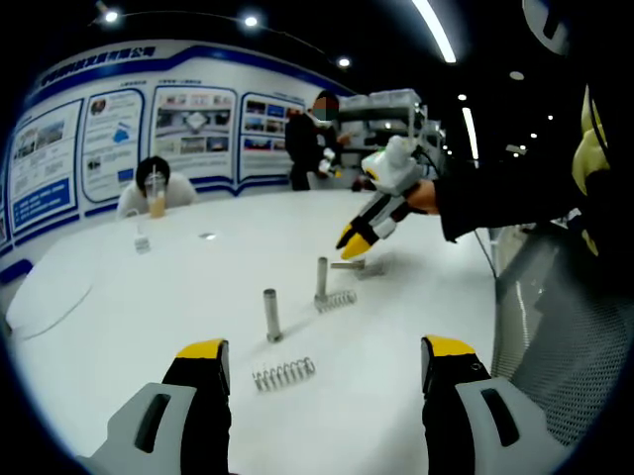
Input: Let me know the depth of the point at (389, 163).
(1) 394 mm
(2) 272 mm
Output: 2
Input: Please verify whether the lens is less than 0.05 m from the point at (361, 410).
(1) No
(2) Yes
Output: 1
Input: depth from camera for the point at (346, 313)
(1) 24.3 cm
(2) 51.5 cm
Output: 1
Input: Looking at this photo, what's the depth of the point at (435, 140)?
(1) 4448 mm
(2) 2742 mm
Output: 2
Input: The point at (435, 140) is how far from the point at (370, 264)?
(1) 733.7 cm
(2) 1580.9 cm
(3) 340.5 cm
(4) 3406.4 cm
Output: 3
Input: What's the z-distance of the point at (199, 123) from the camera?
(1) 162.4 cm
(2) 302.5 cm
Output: 1
